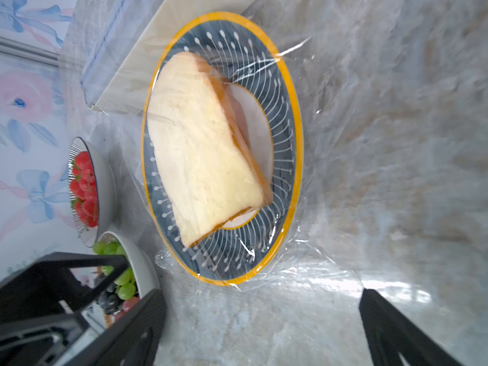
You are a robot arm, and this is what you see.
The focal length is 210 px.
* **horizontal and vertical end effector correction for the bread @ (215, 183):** Left 43 mm, then up 13 mm.
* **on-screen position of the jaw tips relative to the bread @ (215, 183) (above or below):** Below.
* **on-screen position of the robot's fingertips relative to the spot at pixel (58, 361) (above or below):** Above.
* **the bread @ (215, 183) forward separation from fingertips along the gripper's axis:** 86 mm.
